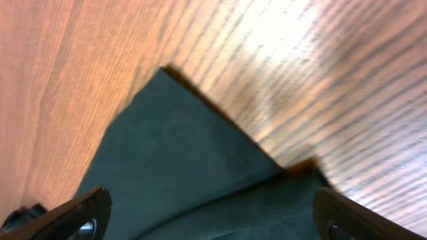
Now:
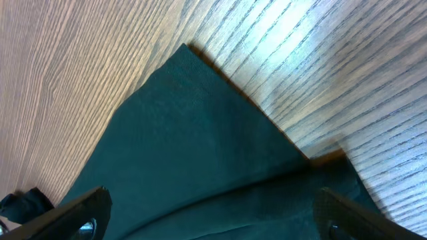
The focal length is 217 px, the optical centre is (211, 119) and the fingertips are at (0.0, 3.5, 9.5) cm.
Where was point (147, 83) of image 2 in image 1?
[131, 105]
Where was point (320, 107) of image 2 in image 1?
[288, 119]
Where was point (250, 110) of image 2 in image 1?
[226, 125]
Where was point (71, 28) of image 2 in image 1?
[62, 55]
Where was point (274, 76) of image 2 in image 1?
[245, 92]
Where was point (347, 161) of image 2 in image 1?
[316, 168]
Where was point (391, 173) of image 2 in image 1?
[357, 178]
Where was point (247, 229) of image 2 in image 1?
[232, 236]
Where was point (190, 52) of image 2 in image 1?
[168, 76]
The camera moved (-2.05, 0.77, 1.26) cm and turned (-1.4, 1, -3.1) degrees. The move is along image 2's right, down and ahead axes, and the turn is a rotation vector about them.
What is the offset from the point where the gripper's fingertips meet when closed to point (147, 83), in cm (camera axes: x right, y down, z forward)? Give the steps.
Same point in image 1: (131, 105)
Lens distortion: small
With the camera's turn undone = (131, 105) rotated by (1.4, -1, 3.1) degrees = (128, 95)
Parallax in x = 128 - 147 = -19 px
Pixels from centre = 128 - 211 = -83 px
Depth = (focal length * move right - pixels from centre * move ahead) / parallax = (217 * (-2.05) - (-83) * 1.26) / (-19) = (-444.85 - (-104.58)) / (-19) = -340.27 / (-19) = 17.9 cm
Right of the camera = (x - centre x) * depth / focal length = (147 - 211) * 17.9 / 217 = -5.3 cm
Down from the camera = (y - centre y) * depth / focal length = (83 - 119) * 17.9 / 217 = -3.0 cm
From the fingertips = (right, down, depth) - fingertips = (-5.3, -3.0, 17.9) - (0.0, 3.5, 9.5) = (-5.3, -6.5, 8.4) cm
If I closed now, would that point be between the fingertips? no
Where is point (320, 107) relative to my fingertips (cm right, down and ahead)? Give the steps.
Same point in image 1: (288, 119)
Lens distortion: small
With the camera's turn undone = (288, 119) rotated by (1.4, -1, 3.1) degrees = (284, 118)
Parallax in x = 284 - 320 = -36 px
Pixels from centre = 284 - 211 = 73 px
Depth = (focal length * move right - pixels from centre * move ahead) / parallax = (217 * (-2.05) - 73 * 1.26) / (-36) = (-444.85 - 91.98) / (-36) = -536.83 / (-36) = 14.9 cm
Right of the camera = (x - centre x) * depth / focal length = (320 - 211) * 14.9 / 217 = 7.5 cm
Down from the camera = (y - centre y) * depth / focal length = (107 - 119) * 14.9 / 217 = -0.8 cm
From the fingertips = (right, down, depth) - fingertips = (7.5, -0.8, 14.9) - (0.0, 3.5, 9.5) = (7.5, -4.3, 5.4) cm
If I closed now, would that point be between the fingertips? no
